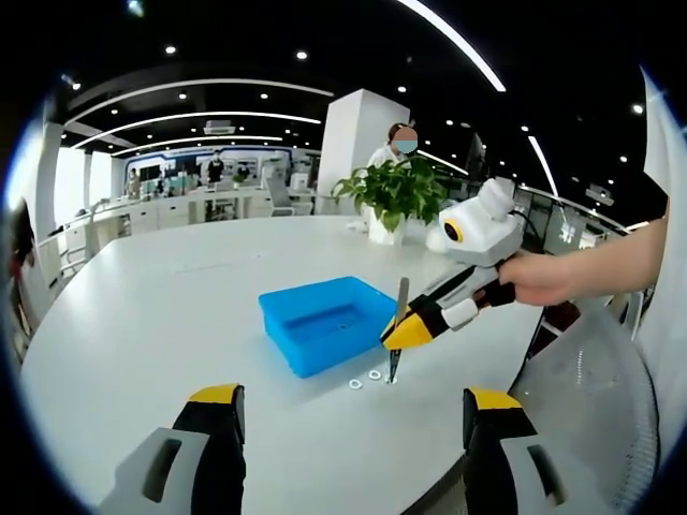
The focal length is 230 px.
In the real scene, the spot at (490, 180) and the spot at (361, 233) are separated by 77.7 cm, point to point.
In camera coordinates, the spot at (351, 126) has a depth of 265.8 cm.
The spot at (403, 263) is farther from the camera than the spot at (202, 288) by 27.3 cm.
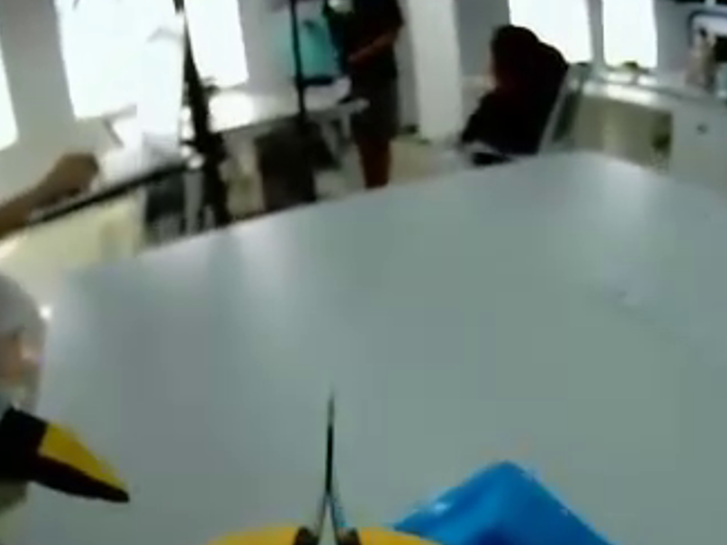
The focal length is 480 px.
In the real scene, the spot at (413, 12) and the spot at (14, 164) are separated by 356.3 cm, point to point.
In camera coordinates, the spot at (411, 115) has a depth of 405.1 cm.
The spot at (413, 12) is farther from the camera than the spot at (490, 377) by 314.8 cm.
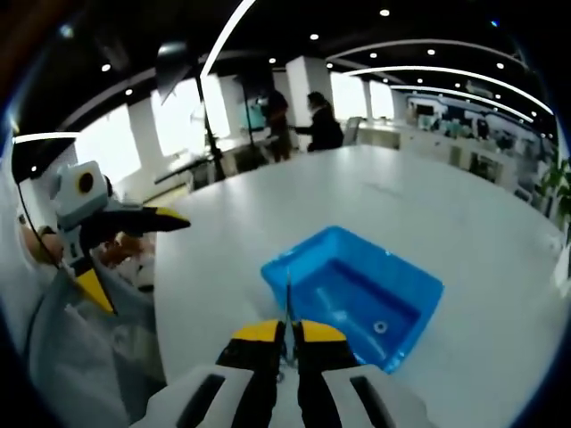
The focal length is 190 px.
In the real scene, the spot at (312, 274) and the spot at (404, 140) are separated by 257.0 cm, point to point.
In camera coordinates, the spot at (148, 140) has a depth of 272.7 cm.
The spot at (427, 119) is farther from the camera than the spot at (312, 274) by 283.2 cm.
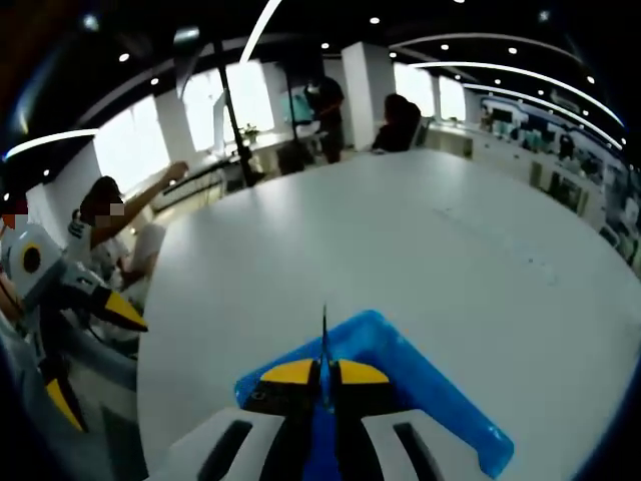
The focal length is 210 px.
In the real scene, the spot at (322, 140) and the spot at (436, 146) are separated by 179.3 cm, point to point.
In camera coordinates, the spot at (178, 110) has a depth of 237.0 cm.
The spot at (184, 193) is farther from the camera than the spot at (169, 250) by 287.0 cm.
